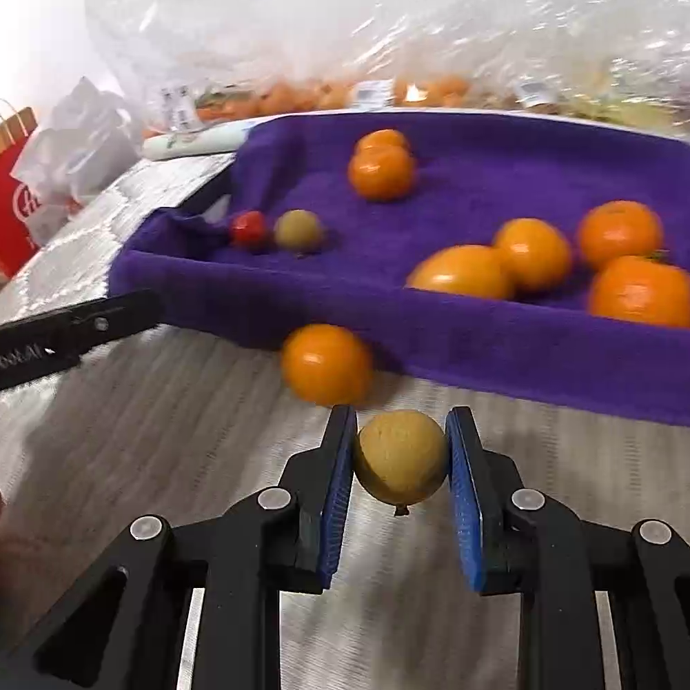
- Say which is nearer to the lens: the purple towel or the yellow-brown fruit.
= yellow-brown fruit
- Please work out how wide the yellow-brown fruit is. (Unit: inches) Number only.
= 1.0
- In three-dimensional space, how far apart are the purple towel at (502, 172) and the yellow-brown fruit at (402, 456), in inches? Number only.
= 9.4
